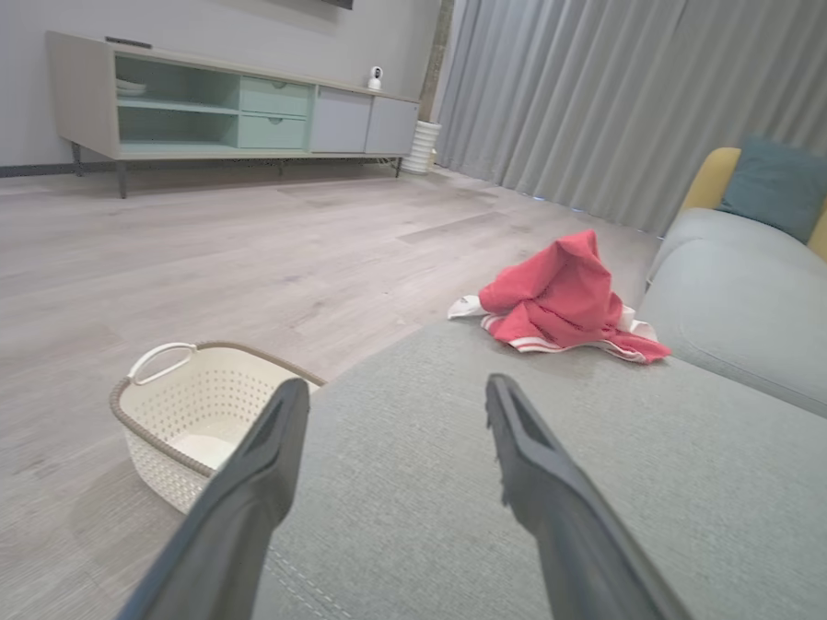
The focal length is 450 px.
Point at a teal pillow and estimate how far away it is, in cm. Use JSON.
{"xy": [777, 185], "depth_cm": 217.3}
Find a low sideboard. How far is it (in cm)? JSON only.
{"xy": [221, 107], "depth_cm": 189.1}
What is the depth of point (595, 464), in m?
0.30
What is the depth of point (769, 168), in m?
2.19
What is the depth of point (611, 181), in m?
3.40
